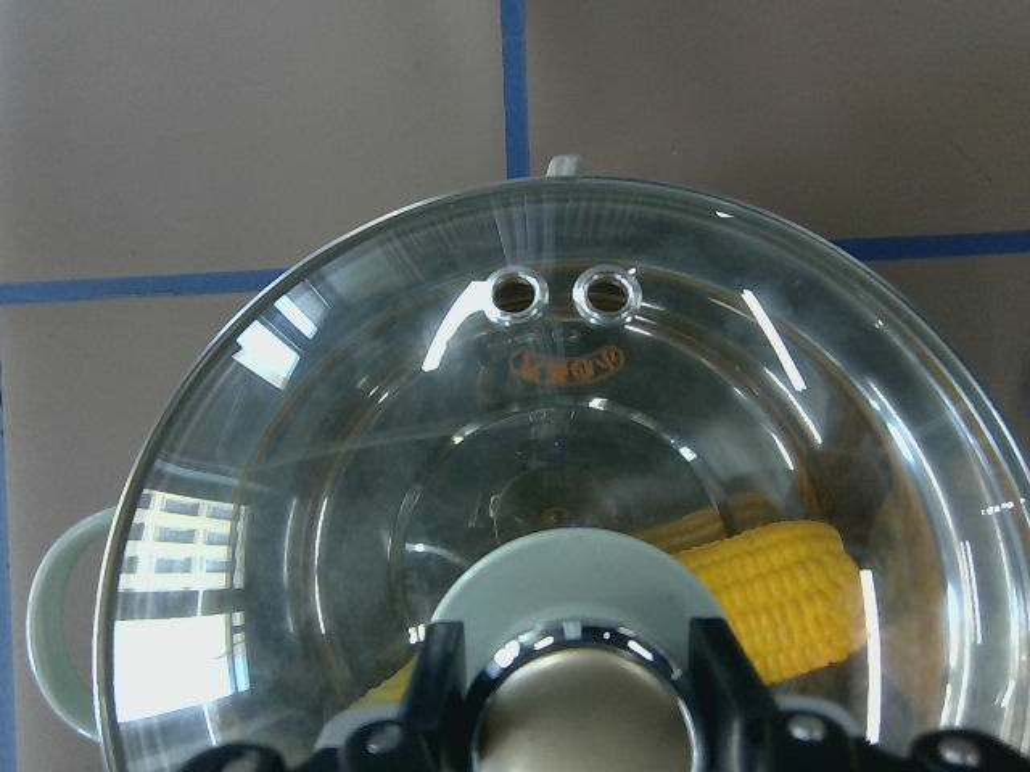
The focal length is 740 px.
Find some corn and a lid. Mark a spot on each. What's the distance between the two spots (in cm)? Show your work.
Corn: at (784, 586), depth ≈ 23.0 cm
Lid: at (409, 398), depth ≈ 26.0 cm
Gap in the image plane ≈ 13.4 cm
Depth gap = 26.0 - 23.0 = 3.0 cm
Straight-line distance = √(gap in the image plane² + depth gap²) = √(13.4² + 3.0²) = 13.7 cm
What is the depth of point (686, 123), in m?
0.325
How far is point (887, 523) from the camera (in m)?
0.230
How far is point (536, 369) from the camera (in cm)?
27.0
